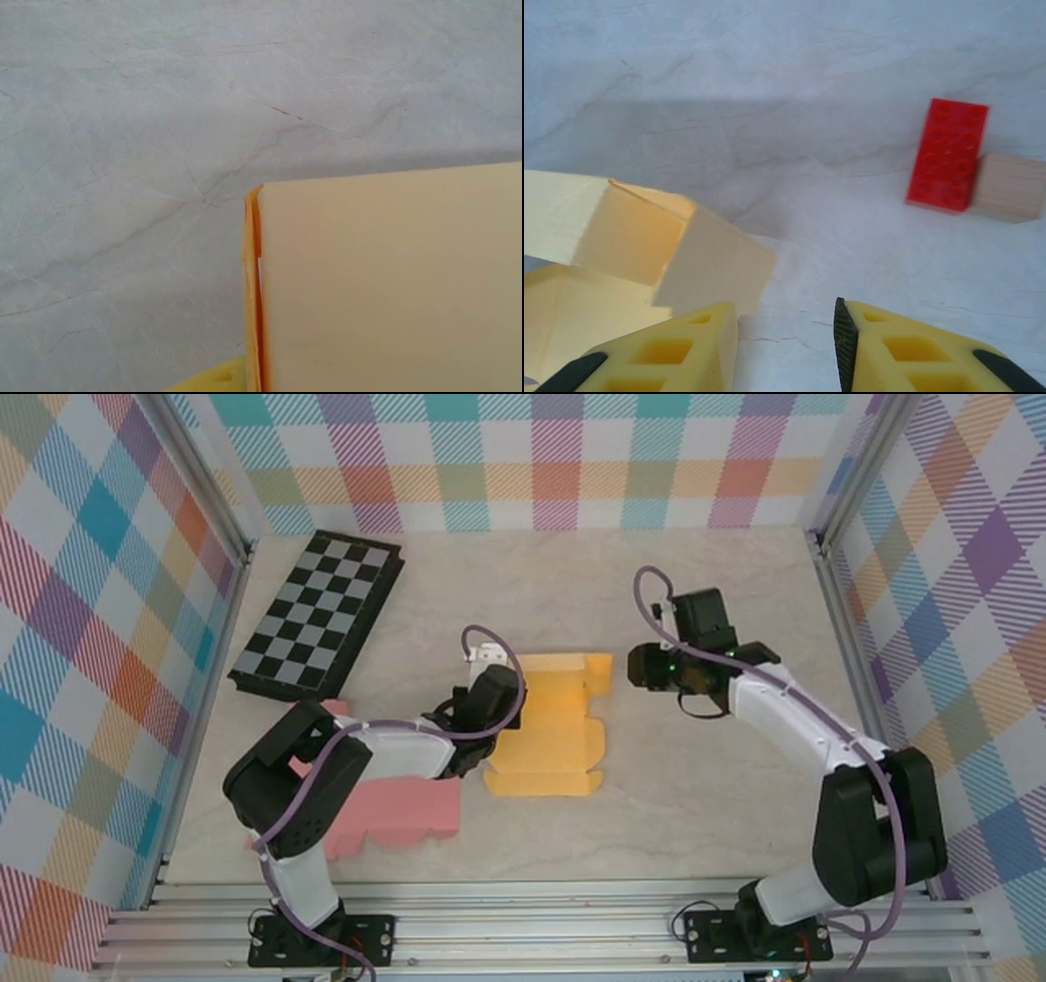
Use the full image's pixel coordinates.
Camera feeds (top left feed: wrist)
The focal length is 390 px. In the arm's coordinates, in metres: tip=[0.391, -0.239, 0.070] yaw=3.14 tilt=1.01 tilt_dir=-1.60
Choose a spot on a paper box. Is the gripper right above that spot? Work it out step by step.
Paper box: at (421, 291)
Where the gripper would land: (269, 381)
Offset right in the image: about 0.017 m
Offset up in the image: about 0.001 m
Image right, in the arm's axes = (cos(yaw), sin(yaw)) = (cos(3.14), sin(3.14)) = (-1.000, 0.002)
Image up, in the arm's axes = (-sin(yaw), cos(yaw)) = (-0.002, -1.000)
Move = offset right * image right + offset up * image up = 0.017 * (-1.000, 0.002) + 0.001 * (-0.002, -1.000) = (-0.017, -0.001) m
New position = tip + move = (0.391, -0.239) + (-0.017, -0.001) = (0.374, -0.240) m
Length of the move = sqrt((-0.017)^2 + (-0.001)^2) = 0.017 m
Lined up (within 0.02 m)? 0.017 < 0.02, so yes
